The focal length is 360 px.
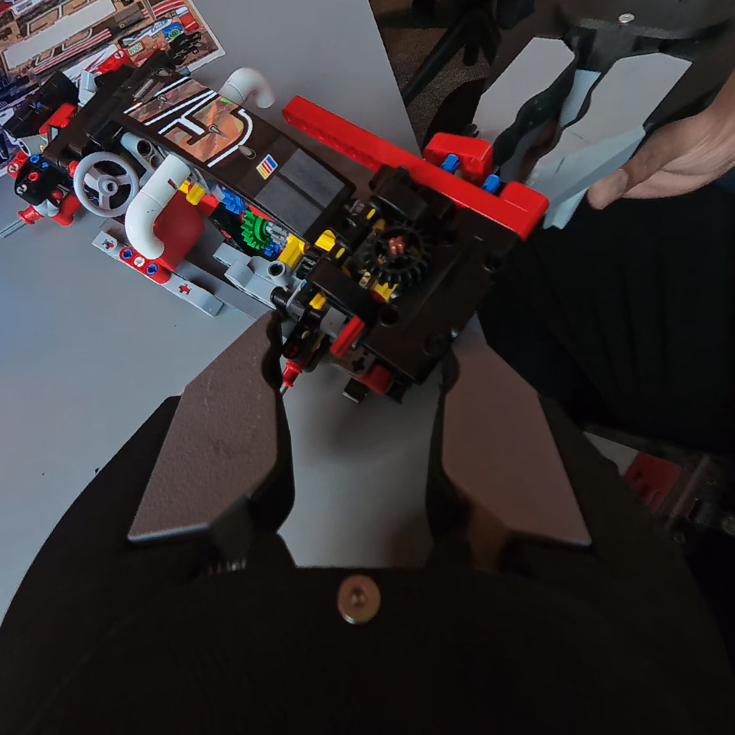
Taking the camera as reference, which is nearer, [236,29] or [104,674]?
[104,674]

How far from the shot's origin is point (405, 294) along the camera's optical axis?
109mm

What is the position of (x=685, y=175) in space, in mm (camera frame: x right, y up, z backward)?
(165, 99, -183)

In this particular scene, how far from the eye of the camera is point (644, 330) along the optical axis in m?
0.26

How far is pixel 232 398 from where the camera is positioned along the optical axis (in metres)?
0.09

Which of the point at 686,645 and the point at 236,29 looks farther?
the point at 236,29

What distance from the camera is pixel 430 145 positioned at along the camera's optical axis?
12.7cm

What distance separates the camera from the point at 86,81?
15.2 cm

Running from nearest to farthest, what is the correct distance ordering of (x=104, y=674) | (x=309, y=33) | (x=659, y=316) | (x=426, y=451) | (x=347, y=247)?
1. (x=104, y=674)
2. (x=347, y=247)
3. (x=426, y=451)
4. (x=309, y=33)
5. (x=659, y=316)

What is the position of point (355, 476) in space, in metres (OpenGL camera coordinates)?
(-0.005, -0.043, -0.145)

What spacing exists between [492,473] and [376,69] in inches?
8.76

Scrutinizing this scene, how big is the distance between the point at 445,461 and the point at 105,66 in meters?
0.31

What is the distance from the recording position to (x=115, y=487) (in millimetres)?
69

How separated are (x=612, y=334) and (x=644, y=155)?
0.475 ft

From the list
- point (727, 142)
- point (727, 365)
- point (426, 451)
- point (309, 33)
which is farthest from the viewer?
point (727, 365)

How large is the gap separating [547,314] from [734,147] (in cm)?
14.6

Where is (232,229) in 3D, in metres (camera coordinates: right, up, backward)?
(-0.055, 0.056, -0.142)

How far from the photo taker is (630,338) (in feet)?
0.87

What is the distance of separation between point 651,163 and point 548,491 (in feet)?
0.58

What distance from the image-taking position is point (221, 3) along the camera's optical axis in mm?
218

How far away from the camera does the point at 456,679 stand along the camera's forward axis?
0.04 m

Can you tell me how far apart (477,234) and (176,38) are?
251 mm

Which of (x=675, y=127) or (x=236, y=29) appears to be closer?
(x=675, y=127)
